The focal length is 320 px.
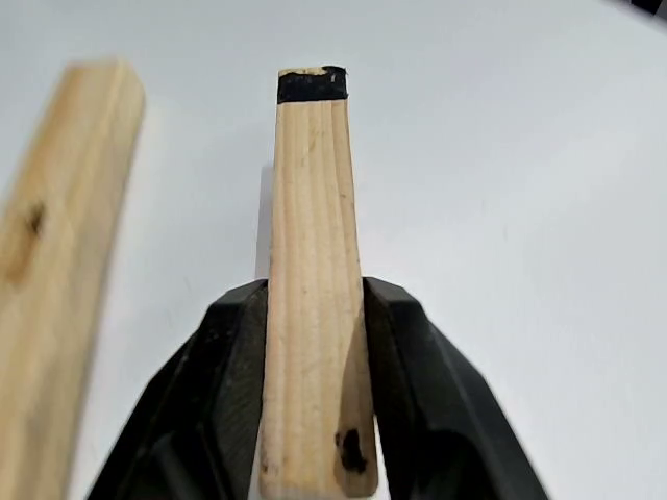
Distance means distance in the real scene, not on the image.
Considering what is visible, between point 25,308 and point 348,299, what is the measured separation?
11.1 centimetres

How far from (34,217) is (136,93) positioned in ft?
0.316

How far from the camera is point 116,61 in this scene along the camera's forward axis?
0.170m

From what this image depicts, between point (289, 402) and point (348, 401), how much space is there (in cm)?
1.4

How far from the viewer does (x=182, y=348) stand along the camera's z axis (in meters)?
0.066

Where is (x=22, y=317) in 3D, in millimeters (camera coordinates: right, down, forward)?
(-104, 17, 106)

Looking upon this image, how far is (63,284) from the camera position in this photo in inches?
4.56

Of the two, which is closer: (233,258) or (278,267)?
(278,267)

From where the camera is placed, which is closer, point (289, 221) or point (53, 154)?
point (289, 221)

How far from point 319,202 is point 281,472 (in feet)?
0.248

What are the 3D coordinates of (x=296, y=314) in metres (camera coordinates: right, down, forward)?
(-0.009, 0.013, 0.087)

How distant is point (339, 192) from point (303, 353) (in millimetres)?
54

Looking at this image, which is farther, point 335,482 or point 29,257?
point 29,257

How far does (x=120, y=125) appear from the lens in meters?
0.163

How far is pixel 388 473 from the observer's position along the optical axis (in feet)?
0.224

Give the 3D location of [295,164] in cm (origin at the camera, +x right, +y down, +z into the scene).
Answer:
(-1.2, -3.6, 11.2)

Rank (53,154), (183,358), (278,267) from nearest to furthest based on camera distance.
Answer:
(183,358), (278,267), (53,154)

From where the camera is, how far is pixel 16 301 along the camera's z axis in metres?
0.108

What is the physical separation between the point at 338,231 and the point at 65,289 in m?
0.103

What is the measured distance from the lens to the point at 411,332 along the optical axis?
2.63 inches

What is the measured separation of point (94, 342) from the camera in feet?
0.417

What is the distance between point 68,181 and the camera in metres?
0.134

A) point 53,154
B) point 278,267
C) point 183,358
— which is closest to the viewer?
point 183,358
